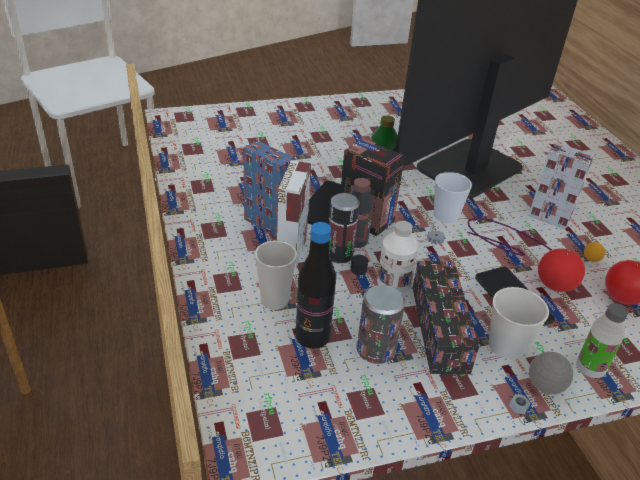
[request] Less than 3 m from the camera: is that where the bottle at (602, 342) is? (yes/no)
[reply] Yes
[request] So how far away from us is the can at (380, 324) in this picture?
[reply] 1.027 m
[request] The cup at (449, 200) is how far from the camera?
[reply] 1.358 m
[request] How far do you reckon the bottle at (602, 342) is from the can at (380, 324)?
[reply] 0.353 m
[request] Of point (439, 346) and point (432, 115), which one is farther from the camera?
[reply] Point (432, 115)
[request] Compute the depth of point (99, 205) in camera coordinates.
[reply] 2.903 m
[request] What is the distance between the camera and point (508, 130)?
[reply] 1.734 m
